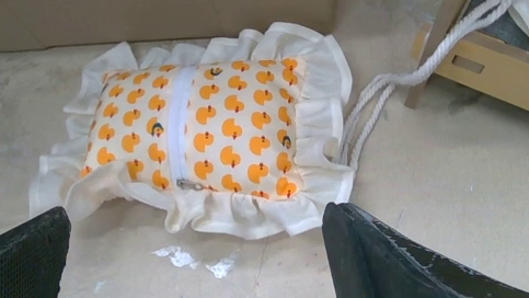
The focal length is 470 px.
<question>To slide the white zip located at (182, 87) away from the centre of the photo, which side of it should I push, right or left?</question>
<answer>Right.</answer>
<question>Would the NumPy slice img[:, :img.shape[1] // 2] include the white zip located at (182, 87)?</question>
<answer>Yes.</answer>
